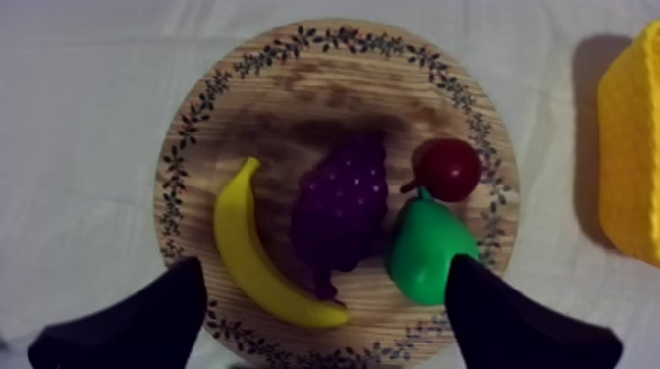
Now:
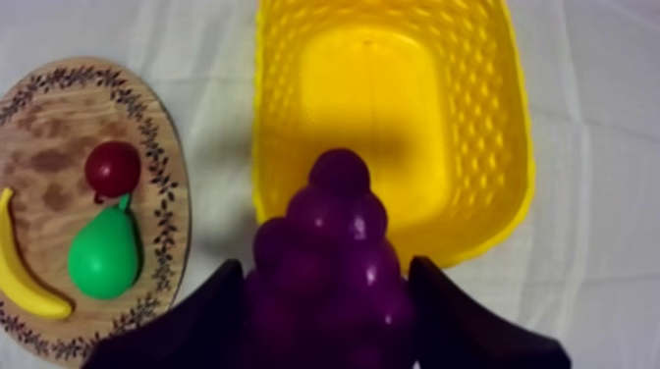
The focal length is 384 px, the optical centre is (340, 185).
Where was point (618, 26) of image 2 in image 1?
out of view
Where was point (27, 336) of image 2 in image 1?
[255, 345]
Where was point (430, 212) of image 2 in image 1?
out of view
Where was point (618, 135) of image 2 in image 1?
out of view
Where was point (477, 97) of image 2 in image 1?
out of view
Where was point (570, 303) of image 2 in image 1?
out of view
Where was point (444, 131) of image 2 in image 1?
out of view
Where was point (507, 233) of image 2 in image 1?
out of view
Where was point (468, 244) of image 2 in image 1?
out of view
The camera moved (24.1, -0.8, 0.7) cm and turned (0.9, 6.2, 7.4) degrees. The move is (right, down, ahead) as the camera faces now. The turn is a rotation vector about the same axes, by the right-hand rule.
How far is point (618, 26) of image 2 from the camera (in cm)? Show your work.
In image 1: out of view, so can't triangulate
Estimated depth ≈ 35.7 cm
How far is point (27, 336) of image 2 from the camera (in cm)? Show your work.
In image 1: (255, 345)
Lens distortion: too large to triangulate
Estimated depth ≈ 27.5 cm
